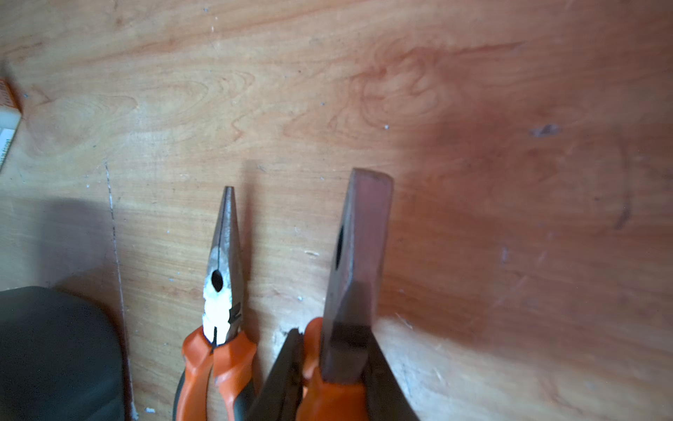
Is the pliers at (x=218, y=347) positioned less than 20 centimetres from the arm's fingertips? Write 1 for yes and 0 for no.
1
